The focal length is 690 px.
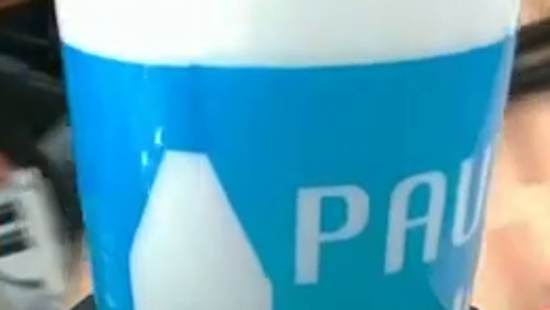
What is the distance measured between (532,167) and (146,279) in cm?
54.1

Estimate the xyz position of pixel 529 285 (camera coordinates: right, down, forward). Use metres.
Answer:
(0.176, 0.092, 0.493)

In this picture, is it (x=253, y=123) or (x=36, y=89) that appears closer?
(x=253, y=123)

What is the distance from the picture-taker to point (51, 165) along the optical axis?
67.8cm

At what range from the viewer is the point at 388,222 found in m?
0.063

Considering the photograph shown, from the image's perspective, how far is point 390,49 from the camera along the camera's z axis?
0.057 m

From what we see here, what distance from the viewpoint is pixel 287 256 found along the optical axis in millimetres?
61

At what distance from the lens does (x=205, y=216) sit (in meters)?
0.060

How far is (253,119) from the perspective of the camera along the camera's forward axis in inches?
2.25

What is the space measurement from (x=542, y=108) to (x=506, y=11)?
57.6 cm

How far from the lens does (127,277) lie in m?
0.067

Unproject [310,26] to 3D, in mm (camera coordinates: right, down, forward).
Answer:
(3, -10, 55)

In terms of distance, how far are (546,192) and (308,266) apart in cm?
52.1

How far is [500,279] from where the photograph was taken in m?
0.505

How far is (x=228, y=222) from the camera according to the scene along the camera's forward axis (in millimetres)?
60

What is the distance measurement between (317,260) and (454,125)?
17 millimetres

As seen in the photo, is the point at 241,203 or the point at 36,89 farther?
the point at 36,89

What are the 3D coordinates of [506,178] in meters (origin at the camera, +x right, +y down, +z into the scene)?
(0.182, 0.019, 0.567)

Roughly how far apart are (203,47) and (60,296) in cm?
67.5
